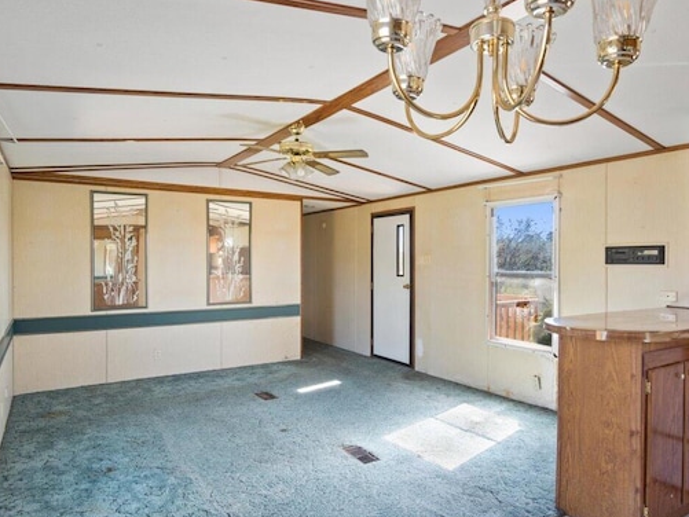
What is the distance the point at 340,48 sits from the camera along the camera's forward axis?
2.33m

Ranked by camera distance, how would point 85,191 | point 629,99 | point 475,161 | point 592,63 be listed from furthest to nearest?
point 85,191
point 475,161
point 629,99
point 592,63

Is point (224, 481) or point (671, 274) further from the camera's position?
point (671, 274)

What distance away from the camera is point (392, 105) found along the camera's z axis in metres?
3.13

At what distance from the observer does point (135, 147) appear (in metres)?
4.25

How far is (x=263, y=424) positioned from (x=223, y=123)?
98.4 inches

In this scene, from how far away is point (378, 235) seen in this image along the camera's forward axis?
6713 mm

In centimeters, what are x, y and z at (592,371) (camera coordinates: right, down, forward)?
(135, 62, 250)

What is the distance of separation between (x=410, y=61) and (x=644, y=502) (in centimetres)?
239

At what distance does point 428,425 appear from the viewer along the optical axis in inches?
156

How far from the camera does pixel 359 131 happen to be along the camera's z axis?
379cm

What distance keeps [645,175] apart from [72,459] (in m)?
4.83

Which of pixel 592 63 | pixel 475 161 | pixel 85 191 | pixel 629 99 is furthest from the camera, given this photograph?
pixel 85 191

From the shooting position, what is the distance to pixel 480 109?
10.3ft

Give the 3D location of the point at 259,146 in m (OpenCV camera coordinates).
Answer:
(-0.73, -0.96, 4.10)

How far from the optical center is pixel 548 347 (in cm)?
445

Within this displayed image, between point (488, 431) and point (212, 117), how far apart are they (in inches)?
129

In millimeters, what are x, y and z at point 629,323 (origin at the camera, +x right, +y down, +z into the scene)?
(1582, 363, 2556)

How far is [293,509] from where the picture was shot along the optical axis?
2.65 meters

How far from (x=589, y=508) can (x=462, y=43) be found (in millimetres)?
2497

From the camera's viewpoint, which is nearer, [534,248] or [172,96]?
[172,96]

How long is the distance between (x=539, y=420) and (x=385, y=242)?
10.5 feet

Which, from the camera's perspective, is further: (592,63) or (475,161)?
(475,161)
